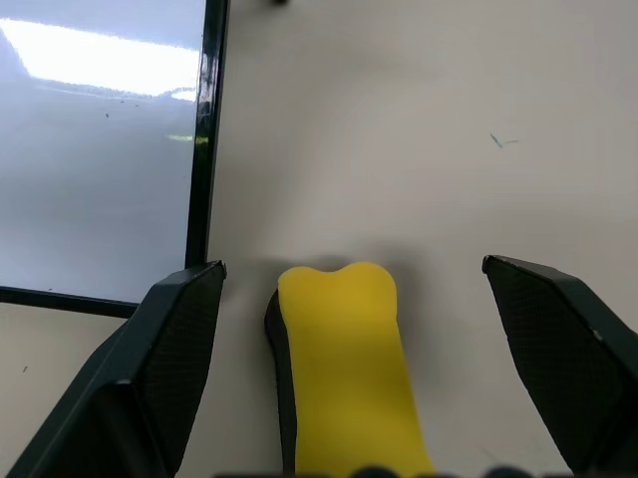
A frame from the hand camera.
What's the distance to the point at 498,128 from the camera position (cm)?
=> 16 centimetres
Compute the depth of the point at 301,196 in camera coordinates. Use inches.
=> 6 inches
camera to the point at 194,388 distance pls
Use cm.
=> 8 centimetres
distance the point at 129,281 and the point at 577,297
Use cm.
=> 11 centimetres
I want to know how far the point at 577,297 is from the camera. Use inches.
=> 3 inches
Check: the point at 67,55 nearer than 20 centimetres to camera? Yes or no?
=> Yes
